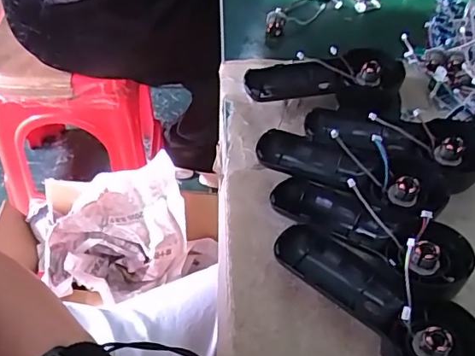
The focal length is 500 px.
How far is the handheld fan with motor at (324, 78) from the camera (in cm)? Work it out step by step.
Edge pixels: (243, 80), (404, 67)
Physical span ≈ 15.4 cm
Apparent span = √((404 - 243)² + (80 - 67)²) = 162 px
Distance = focal length · physical span / apparent span = 500 · 15.4 / 162 = 47.5 cm
